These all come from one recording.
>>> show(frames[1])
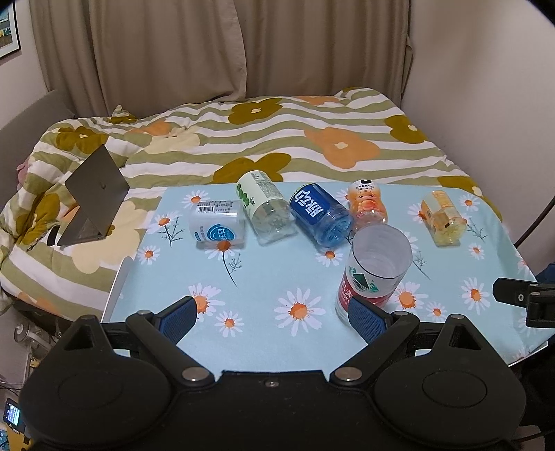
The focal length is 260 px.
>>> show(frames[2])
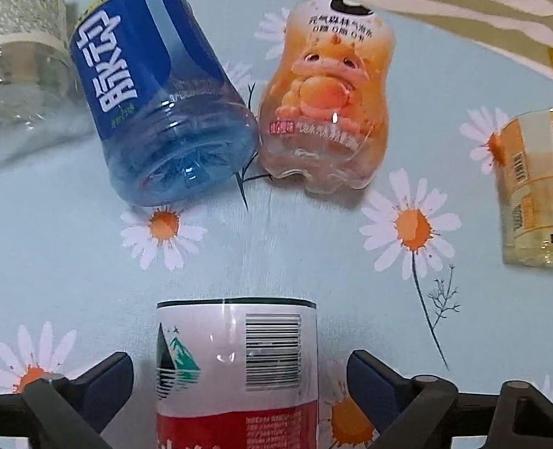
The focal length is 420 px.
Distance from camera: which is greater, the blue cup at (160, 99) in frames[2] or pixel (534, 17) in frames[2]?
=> pixel (534, 17) in frames[2]
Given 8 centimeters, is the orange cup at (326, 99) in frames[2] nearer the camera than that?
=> no
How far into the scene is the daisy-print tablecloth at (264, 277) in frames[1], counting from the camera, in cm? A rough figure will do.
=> 35 centimeters
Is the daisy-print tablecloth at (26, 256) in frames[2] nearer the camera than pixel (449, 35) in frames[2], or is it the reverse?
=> the daisy-print tablecloth at (26, 256) in frames[2]
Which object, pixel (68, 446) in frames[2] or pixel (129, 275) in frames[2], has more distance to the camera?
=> pixel (129, 275) in frames[2]
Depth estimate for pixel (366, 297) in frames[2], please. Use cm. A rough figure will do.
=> 20 centimeters
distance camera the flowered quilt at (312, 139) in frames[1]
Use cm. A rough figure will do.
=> 88 centimeters
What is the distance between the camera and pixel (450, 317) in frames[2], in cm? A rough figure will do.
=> 21 centimeters
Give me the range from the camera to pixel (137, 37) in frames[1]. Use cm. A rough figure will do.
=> 94 centimeters
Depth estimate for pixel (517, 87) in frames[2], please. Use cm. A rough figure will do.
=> 27 centimeters
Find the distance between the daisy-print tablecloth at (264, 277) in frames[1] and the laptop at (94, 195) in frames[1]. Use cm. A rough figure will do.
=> 63 centimeters
